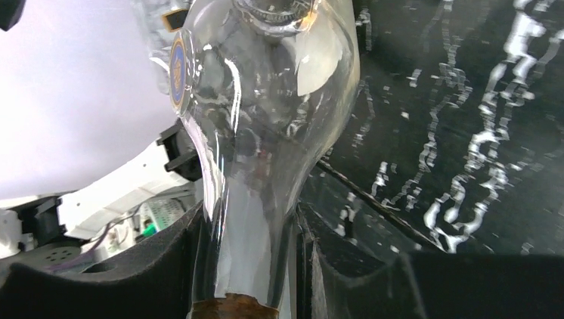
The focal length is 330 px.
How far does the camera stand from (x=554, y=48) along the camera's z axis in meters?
0.22

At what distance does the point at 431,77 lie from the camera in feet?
0.96

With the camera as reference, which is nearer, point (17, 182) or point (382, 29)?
point (382, 29)

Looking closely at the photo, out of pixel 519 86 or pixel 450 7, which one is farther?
pixel 450 7

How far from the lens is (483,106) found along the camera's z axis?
0.858ft

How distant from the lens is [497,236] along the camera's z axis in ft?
0.86

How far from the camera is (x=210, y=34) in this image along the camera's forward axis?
11.0cm

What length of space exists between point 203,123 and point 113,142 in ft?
2.33

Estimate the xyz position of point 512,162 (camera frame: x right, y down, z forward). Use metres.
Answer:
(0.171, 0.003, 0.249)

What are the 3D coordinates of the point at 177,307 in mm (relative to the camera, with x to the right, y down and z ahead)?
(-28, 39, 84)

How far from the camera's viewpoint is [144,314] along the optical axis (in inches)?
2.36

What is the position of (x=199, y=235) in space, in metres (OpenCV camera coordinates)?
(-0.029, 0.026, 0.112)

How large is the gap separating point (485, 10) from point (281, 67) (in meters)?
0.23

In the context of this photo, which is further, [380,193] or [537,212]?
[380,193]

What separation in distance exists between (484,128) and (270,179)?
0.22 metres

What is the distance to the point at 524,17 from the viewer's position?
23.5 centimetres

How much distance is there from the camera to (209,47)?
0.360 feet

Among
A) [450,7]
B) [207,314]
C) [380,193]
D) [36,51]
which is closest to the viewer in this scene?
[207,314]

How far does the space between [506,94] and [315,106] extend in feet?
0.68

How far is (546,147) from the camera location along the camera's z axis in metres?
0.23

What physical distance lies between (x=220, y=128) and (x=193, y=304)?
0.06 meters

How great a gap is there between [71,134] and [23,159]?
0.338ft

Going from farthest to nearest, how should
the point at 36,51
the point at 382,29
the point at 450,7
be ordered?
the point at 36,51 → the point at 382,29 → the point at 450,7
